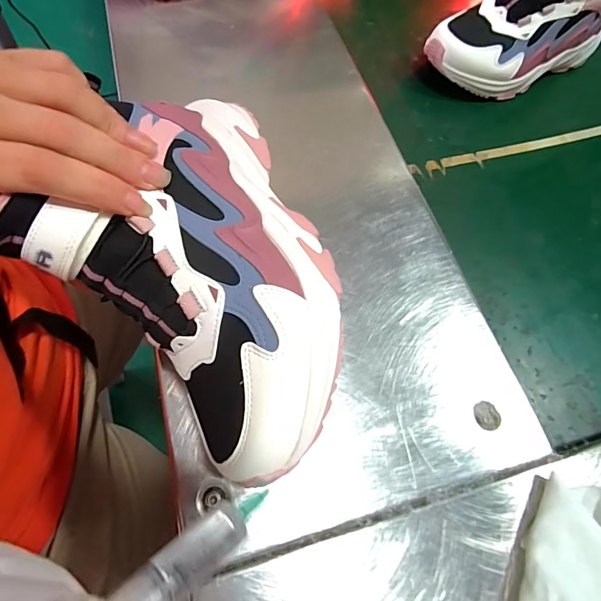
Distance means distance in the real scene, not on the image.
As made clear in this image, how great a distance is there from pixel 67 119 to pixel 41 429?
25.5 centimetres

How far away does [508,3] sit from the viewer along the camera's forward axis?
0.409 m

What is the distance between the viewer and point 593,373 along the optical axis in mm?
345

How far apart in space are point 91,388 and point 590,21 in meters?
0.644

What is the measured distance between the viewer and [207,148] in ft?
0.756

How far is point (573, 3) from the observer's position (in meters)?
0.405

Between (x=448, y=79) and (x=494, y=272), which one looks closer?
(x=494, y=272)

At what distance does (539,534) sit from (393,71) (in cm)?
44.9

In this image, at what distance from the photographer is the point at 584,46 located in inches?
18.32

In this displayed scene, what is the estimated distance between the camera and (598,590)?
0.236 m

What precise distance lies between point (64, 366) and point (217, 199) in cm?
25.4

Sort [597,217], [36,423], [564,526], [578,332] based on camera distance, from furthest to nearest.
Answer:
[597,217] → [578,332] → [36,423] → [564,526]

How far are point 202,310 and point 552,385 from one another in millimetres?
286

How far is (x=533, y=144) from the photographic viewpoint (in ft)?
1.451

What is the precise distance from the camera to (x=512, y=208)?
1.308ft

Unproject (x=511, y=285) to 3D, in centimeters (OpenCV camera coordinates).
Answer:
(18.1, -1.6, 36.6)

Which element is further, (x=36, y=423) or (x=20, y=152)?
(x=36, y=423)

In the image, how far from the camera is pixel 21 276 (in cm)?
36.6

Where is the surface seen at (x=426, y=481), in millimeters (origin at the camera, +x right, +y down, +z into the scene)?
(75, 108, 266)

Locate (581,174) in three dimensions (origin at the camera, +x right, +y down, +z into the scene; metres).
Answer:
(0.287, -0.133, 0.431)

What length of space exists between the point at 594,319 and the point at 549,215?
0.105 meters

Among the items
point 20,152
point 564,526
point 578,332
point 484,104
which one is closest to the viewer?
point 20,152

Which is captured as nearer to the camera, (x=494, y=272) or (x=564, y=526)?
(x=564, y=526)
